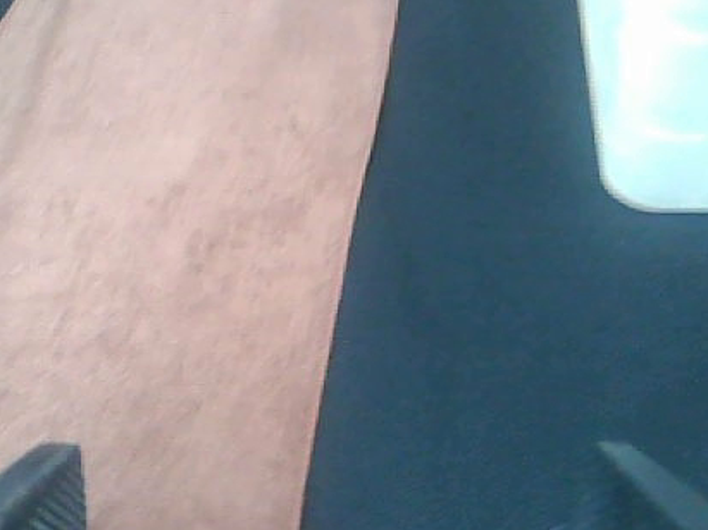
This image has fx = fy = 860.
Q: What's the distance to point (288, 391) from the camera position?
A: 45.8cm.
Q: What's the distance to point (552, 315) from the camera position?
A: 47.3cm.
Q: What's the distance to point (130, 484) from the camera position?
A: 43.4cm.
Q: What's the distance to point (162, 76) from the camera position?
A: 62.7cm.
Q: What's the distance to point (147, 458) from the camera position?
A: 44.2cm.
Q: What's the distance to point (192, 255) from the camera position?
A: 52.1cm.
